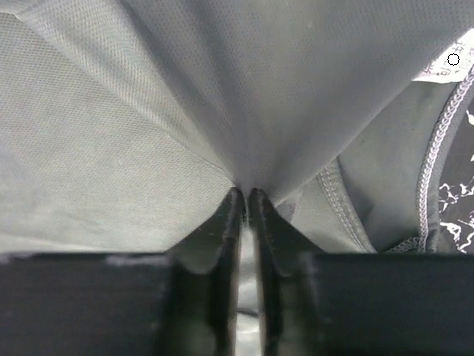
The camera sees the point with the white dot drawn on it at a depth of 0.137 meters.
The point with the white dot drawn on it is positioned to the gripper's right.
